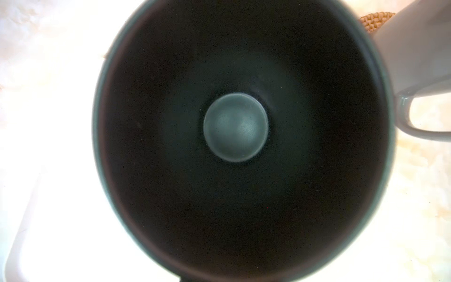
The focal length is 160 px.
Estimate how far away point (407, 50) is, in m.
0.128
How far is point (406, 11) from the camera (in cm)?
13.7
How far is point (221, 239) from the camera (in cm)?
7.2
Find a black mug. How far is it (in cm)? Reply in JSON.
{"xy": [251, 143], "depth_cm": 13.3}
